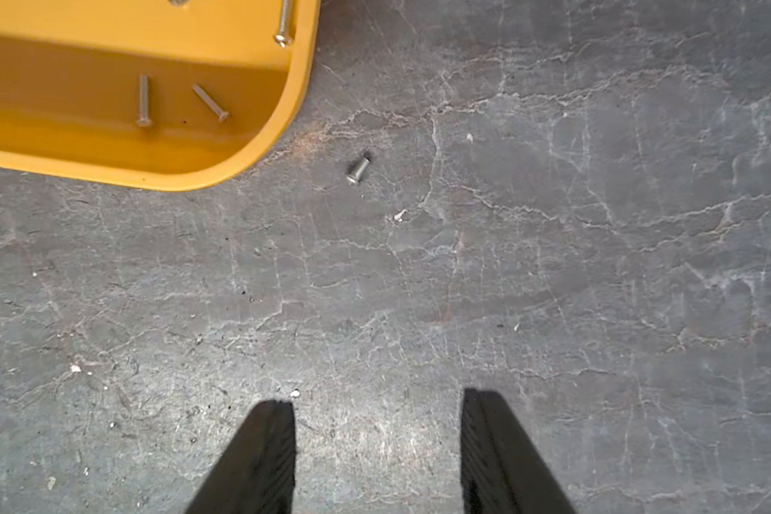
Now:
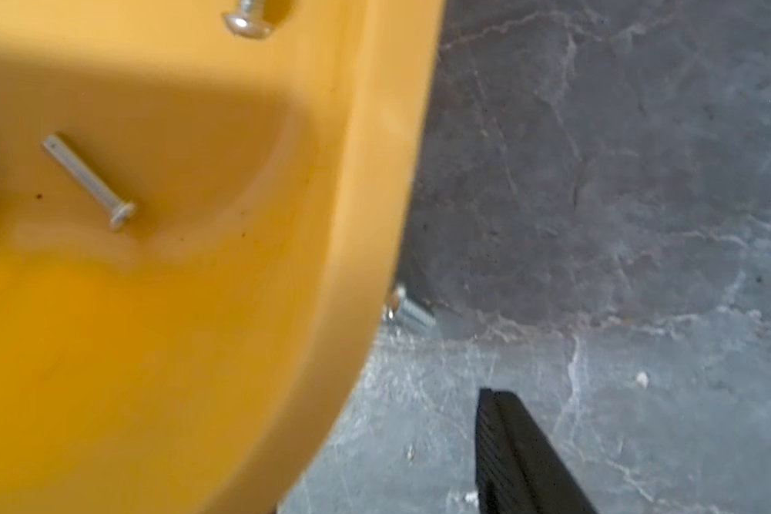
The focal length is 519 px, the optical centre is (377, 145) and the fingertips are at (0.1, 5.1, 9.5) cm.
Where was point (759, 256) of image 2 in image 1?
[509, 65]
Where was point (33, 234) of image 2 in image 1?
[176, 134]
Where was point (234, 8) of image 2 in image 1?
[277, 33]
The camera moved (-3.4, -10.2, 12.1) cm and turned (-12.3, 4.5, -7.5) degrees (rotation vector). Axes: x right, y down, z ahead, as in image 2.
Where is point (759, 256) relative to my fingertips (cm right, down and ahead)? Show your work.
Same point in image 1: (509, 65)
Lens distortion: small
Corrected for the turn = (509, 65) rotated by (12.3, -4.5, 7.5) degrees = (489, -36)
Disparity in y = -36 − 256 = -292 px
Pixels from centre = -36 − 145 = -181 px
Depth = (focal length × move down − pixels from centre × move ahead) / disparity = (519 × (-10.2) − (-181) × 12.1) / (-292) = (-5293.8 − (-2190.1)) / (-292) = -3103.7 / (-292) = 10.6 cm
Right of the camera ≈ 7.8 cm
Down from the camera ≈ 2.1 cm
Offset = (right, down, depth) − fingertips = (7.8, 2.1, 10.6) − (0.1, 5.1, 9.5) = (7.7, -3.0, 1.1) cm
If I closed now, would that point be between the fingertips? no
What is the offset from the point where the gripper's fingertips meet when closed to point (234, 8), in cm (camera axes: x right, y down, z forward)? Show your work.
Same point in image 1: (277, 33)
Lens distortion: small, but non-square pixels can throw off triangulation
Depth ≈ 9.8 cm
Right of the camera ≈ -2.7 cm
Down from the camera ≈ -2.4 cm
Offset = (right, down, depth) − fingertips = (-2.7, -2.4, 9.8) − (0.1, 5.1, 9.5) = (-2.8, -7.5, 0.3) cm
If I closed now, would that point be between the fingertips? no
